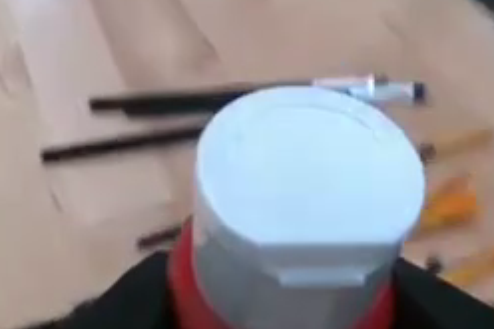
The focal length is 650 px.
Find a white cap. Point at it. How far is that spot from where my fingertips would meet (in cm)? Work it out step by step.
Where the fingertips would meet: pixel (278, 288), depth ≈ 11.0 cm
White cap: pixel (307, 162), depth ≈ 7.4 cm
Ahead = object depth - fingertip depth = 7.4 - 11.0 = -3.6 cm
Right of the fingertips ≈ 0.0 cm
Down from the fingertips ≈ -2.1 cm
Straight-line distance = √(ahead² + right² + down²) = √((-3.6)² + 0.0² + (-2.1)²) = 4.2 cm
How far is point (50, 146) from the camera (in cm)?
28.7
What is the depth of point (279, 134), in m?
0.08
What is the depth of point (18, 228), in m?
0.26
